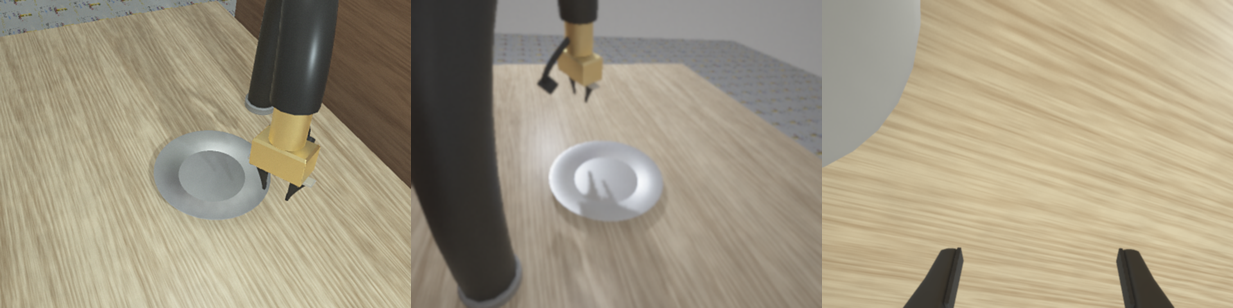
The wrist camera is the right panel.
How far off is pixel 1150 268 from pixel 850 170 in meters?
0.30

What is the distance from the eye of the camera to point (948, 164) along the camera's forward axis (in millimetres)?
250

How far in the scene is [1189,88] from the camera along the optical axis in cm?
21.8

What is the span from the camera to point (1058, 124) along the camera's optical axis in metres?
0.23

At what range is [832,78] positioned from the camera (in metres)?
0.19

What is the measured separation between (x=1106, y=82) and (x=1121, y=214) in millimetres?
138

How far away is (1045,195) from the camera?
0.919ft

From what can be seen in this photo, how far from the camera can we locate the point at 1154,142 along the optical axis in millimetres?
248

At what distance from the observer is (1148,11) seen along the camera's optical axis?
184mm

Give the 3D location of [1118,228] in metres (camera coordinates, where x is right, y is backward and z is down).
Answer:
(0.083, -0.319, 0.067)

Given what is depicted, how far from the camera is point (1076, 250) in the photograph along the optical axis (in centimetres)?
34.0

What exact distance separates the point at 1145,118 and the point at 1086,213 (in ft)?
0.34

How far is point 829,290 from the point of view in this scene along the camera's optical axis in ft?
1.17

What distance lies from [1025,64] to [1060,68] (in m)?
0.02

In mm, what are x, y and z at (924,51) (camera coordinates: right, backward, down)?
(-54, -192, -55)

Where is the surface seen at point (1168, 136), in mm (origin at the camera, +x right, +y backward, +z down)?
(99, -245, -13)
